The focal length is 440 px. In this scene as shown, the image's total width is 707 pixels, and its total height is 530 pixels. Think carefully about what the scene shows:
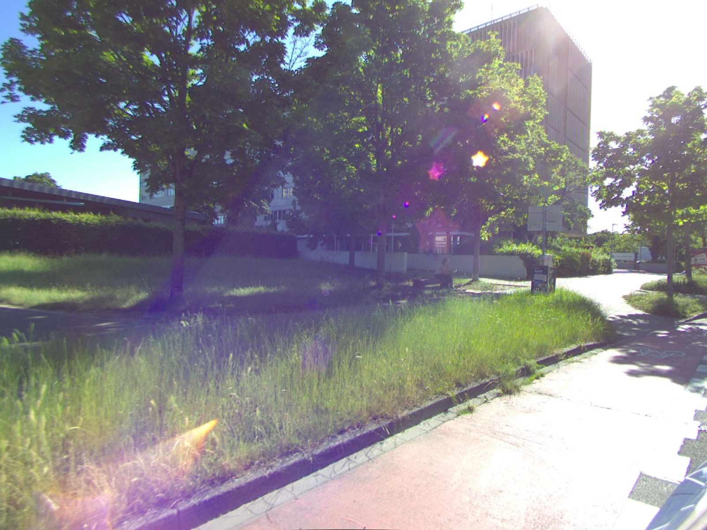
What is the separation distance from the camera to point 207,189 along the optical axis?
8.71 m

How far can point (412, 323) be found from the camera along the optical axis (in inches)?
243

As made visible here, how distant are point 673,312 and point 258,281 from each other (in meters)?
12.8

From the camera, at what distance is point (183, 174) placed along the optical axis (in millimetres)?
9633

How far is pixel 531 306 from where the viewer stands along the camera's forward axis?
8885 mm

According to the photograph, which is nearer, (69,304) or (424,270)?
(69,304)

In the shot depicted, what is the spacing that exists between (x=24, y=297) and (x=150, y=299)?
9.00 feet

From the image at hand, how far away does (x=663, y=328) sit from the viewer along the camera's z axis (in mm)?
10057

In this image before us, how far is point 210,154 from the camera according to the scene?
796 centimetres

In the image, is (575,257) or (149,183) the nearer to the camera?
(149,183)

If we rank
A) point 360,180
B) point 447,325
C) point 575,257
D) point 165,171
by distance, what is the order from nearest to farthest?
1. point 447,325
2. point 165,171
3. point 360,180
4. point 575,257

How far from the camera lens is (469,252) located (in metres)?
28.8

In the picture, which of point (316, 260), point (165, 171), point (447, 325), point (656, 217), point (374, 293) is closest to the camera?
point (447, 325)

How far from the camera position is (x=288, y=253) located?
103ft

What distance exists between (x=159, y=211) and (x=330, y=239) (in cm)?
2907

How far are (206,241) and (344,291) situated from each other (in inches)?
646

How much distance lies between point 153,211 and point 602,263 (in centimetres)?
3749

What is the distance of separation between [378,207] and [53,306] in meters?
9.74

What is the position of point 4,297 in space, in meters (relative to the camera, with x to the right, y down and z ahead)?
(-7.76, 0.68, 9.64)

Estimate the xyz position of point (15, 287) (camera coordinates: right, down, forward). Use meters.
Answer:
(-7.88, 0.51, 10.11)

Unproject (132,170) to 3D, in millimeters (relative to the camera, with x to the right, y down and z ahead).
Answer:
(-5029, -2063, 9881)

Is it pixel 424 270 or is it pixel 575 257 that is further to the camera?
pixel 575 257

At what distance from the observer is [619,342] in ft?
26.8
